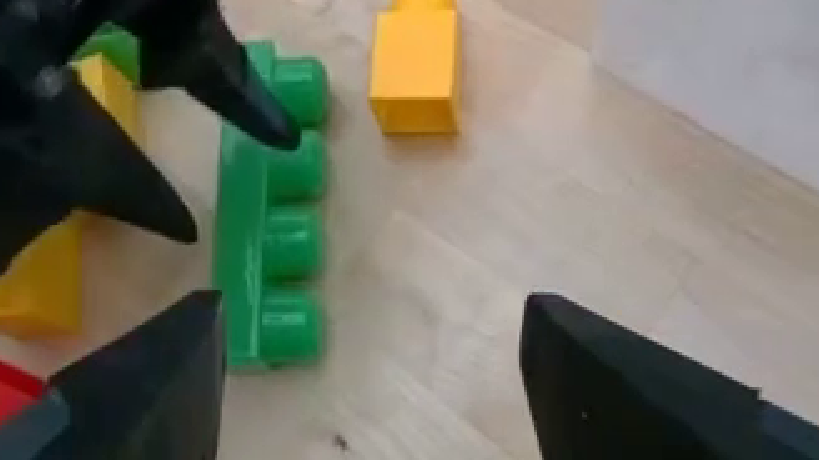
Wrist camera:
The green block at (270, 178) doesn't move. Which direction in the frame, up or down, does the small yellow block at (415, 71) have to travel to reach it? down
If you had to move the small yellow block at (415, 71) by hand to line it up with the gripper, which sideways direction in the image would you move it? left
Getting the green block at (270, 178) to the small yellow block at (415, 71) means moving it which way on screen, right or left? right
